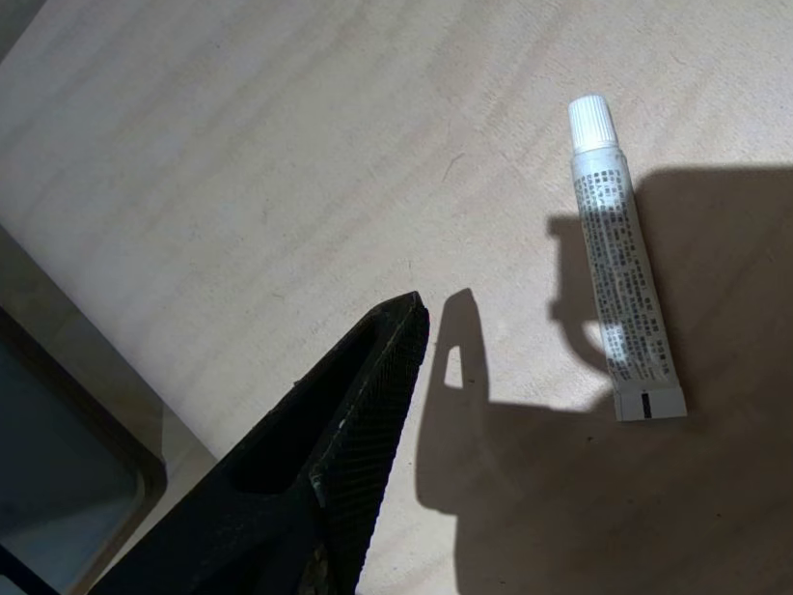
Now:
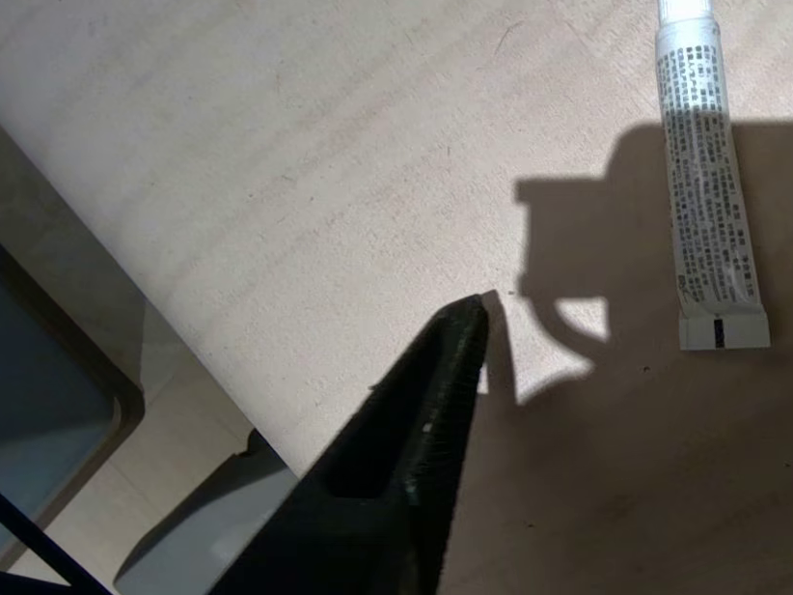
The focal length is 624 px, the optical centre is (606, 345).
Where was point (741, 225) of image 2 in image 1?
[654, 315]
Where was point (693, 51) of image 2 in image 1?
[599, 176]
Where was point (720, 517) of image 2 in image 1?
[665, 565]
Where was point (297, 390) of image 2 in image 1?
hidden
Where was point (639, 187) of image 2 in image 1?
[570, 285]
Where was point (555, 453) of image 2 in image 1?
[518, 517]
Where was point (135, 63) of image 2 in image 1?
[148, 208]
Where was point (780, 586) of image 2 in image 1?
out of view
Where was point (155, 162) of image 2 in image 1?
[166, 289]
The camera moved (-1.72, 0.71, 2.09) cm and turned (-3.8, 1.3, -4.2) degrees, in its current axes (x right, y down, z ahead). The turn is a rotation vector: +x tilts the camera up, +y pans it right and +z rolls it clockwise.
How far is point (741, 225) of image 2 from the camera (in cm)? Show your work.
Match in image 1: (654, 315)
Lens distortion: small
With the camera's turn undone = (654, 315) rotated by (3.8, -1.3, 4.2) degrees = (644, 277)
Parallax in x = 644 - 741 = -97 px
Pixels from centre = 644 - 606 = 38 px
Depth = (focal length * move right - pixels from centre * move ahead) / parallax = (624 * (-1.72) - 38 * 2.09) / (-97) = (-1073.28 - 79.42) / (-97) = -1152.7 / (-97) = 11.9 cm
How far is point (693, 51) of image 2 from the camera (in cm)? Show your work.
Match in image 1: (599, 176)
Lens distortion: small
With the camera's turn undone = (599, 176) rotated by (3.8, -1.3, 4.2) degrees = (599, 130)
Parallax in x = 599 - 693 = -94 px
Pixels from centre = 599 - 606 = -7 px
Depth = (focal length * move right - pixels from centre * move ahead) / parallax = (624 * (-1.72) - (-7) * 2.09) / (-94) = (-1073.28 - (-14.63)) / (-94) = -1058.65 / (-94) = 11.3 cm
